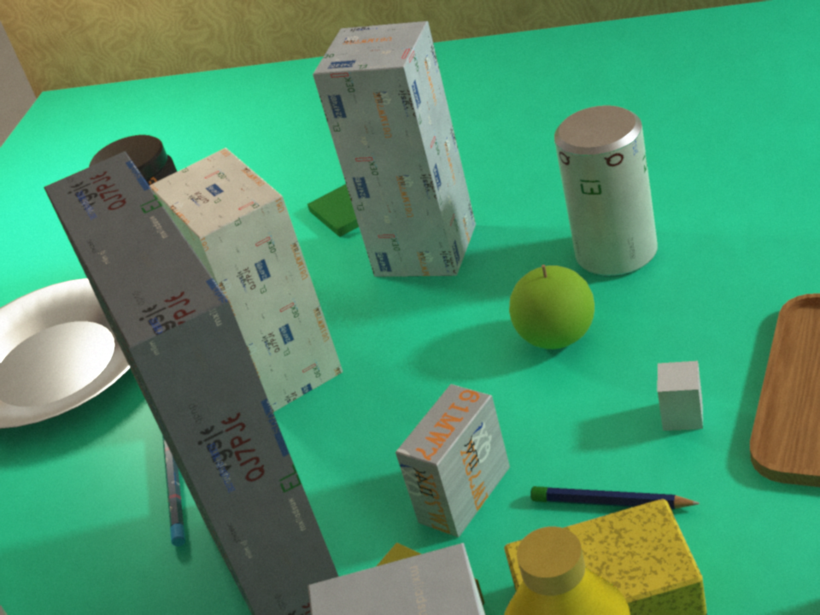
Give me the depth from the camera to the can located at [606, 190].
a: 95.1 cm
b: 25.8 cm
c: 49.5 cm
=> a
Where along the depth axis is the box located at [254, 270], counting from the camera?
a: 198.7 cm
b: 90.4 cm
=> b
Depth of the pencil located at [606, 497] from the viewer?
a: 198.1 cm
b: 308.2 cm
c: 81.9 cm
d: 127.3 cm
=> c
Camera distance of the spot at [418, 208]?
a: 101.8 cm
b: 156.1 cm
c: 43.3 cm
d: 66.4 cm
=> a
